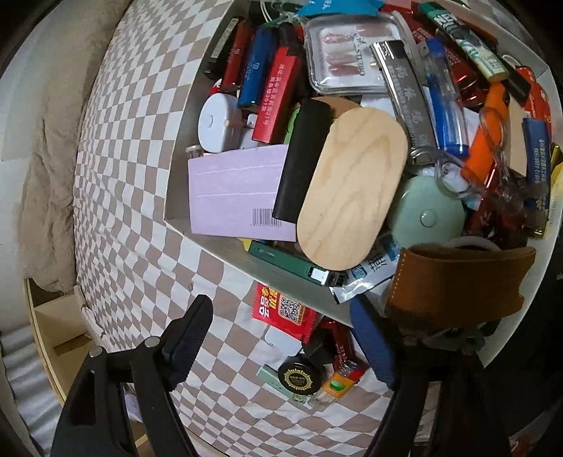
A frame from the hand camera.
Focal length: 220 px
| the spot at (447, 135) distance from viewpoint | 86 mm |
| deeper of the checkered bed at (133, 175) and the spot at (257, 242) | the checkered bed at (133, 175) |
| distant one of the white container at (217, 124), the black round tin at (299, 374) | the black round tin |
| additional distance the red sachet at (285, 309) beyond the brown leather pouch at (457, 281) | 111 mm |
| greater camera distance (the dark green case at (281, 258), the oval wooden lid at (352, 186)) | the dark green case |
